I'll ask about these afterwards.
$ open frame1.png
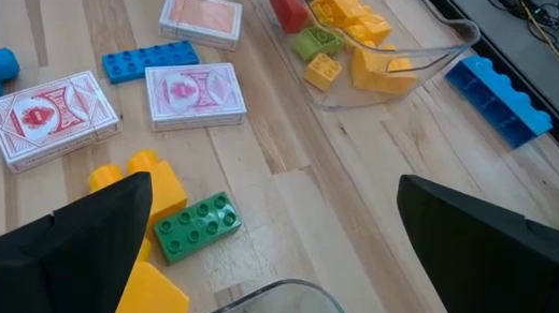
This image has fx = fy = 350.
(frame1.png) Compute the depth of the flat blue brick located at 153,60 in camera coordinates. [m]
0.368
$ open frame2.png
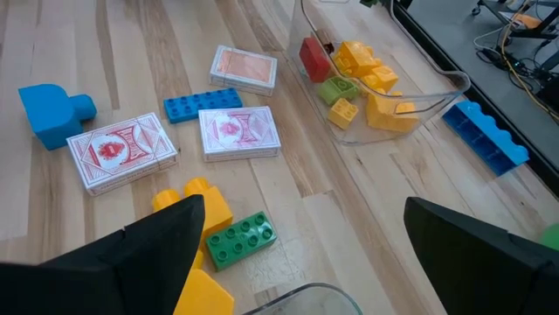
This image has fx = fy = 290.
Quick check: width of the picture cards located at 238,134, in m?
0.092
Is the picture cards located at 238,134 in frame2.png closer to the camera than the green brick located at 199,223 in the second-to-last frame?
no
